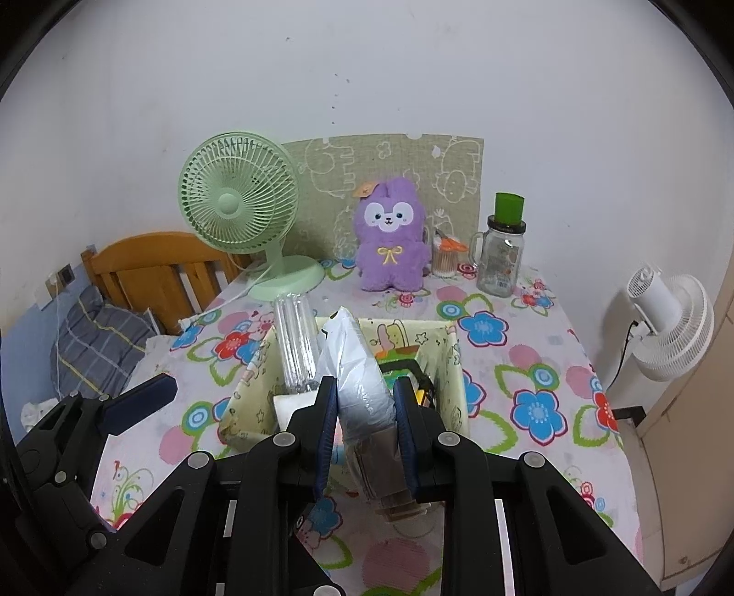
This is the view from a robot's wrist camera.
pixel (406, 75) distance from viewpoint: 395 mm
range to pixel (391, 316): 461 mm
camera-to-pixel (396, 141) distance: 483 mm
less depth (pixel (481, 430) vs pixel (563, 118)): pixel (481, 430)
pixel (484, 147) depth value: 455 mm
pixel (597, 317) distance from lens: 605 mm
3D distance between pixel (597, 317) and pixel (396, 141): 706 mm
